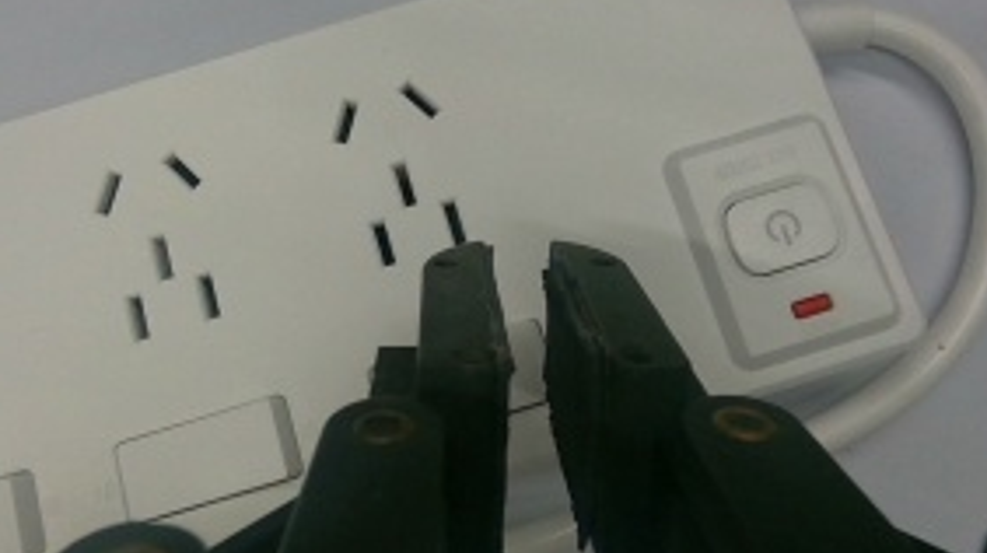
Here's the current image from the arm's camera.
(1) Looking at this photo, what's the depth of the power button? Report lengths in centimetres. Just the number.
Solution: 12.6
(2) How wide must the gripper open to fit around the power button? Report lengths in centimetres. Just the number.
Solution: 1.7
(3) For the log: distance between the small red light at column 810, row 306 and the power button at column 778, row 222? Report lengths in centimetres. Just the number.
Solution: 1.5
